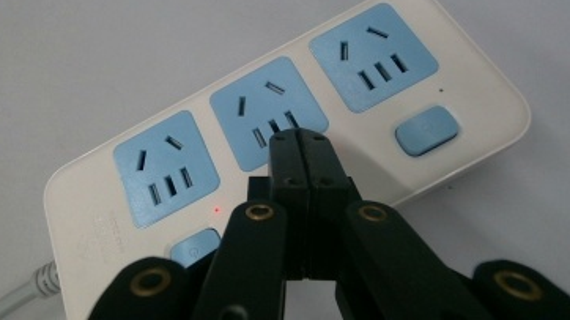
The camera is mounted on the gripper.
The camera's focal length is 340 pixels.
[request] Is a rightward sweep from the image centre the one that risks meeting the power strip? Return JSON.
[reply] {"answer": "yes"}
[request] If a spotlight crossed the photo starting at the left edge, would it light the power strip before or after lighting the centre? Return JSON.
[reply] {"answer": "after"}
